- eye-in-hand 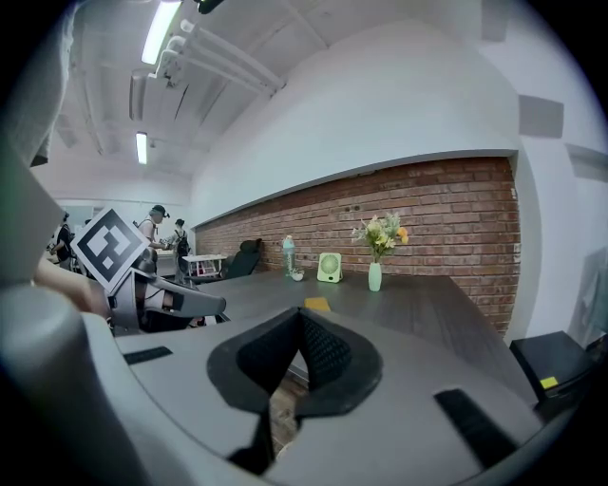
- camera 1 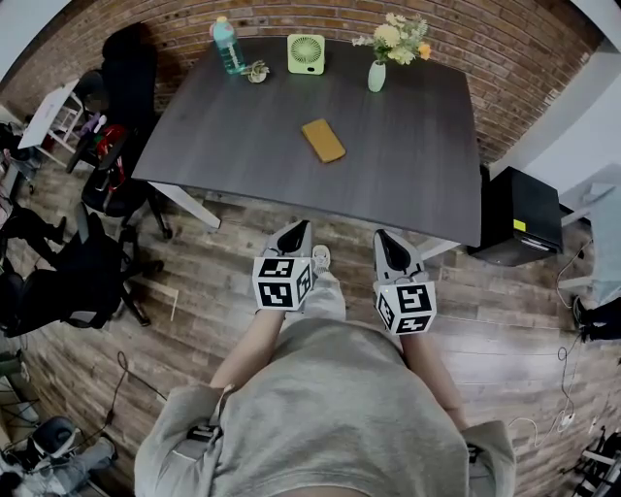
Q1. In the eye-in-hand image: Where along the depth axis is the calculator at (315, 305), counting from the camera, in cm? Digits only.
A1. 47.0

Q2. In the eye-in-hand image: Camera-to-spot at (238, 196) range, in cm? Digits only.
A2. 164.9

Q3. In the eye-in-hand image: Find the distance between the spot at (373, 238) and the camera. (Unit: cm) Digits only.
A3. 54.8

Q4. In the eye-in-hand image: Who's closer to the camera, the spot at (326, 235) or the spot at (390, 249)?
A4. spot at (390, 249)

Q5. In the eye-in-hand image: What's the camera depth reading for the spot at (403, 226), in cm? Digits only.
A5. 77.0

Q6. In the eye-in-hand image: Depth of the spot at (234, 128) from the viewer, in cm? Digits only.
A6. 186.6

